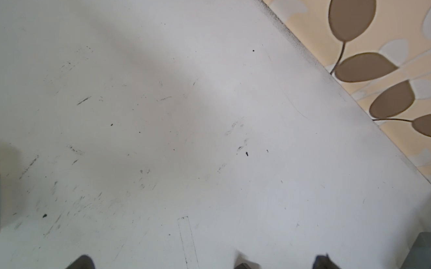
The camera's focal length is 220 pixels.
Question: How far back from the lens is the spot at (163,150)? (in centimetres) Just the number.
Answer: 22.8

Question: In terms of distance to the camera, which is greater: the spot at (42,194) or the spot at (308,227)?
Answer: spot at (308,227)

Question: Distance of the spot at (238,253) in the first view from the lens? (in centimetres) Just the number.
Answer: 23.8

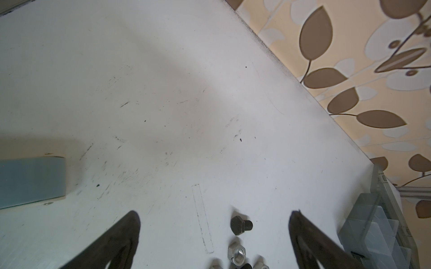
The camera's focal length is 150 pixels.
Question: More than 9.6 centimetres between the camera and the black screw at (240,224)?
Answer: Yes

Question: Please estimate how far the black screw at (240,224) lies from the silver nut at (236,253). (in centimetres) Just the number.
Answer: 3.7

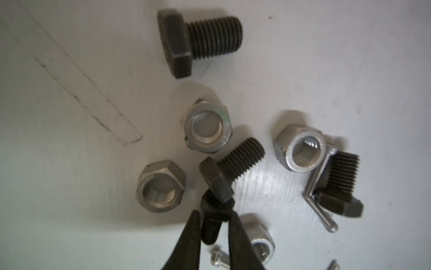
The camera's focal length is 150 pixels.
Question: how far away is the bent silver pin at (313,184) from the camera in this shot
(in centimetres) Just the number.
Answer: 10.0

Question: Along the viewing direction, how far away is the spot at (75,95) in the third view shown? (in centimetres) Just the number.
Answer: 7.4

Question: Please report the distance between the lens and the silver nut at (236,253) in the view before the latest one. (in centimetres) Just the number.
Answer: 21.8

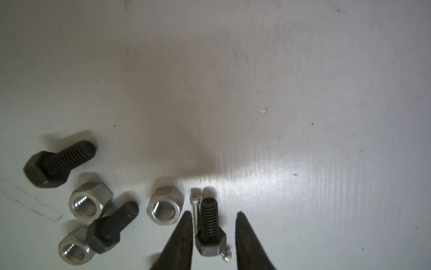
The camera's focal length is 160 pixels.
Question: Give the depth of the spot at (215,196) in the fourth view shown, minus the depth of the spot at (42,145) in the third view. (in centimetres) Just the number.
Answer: 4.9

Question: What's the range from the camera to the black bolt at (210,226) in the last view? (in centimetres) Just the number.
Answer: 11.7

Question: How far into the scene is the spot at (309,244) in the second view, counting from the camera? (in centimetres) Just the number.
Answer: 7.3

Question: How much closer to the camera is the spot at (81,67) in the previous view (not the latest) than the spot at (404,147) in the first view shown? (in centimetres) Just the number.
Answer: 48.2

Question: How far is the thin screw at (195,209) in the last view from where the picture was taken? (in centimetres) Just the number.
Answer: 12.8

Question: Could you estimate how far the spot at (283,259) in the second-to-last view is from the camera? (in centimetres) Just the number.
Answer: 12.0

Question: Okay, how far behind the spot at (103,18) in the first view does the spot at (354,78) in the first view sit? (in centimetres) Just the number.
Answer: 24.7

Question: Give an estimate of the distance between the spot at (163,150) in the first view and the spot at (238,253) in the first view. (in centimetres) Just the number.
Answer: 13.5

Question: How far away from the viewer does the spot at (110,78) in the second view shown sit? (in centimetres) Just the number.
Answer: 20.1

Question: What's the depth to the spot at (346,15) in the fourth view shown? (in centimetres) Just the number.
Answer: 9.6

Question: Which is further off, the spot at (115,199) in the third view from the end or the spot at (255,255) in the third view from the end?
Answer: spot at (255,255) in the third view from the end

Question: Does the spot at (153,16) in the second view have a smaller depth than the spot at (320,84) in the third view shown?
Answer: No

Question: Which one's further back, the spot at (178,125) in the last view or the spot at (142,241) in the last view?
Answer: spot at (142,241) in the last view

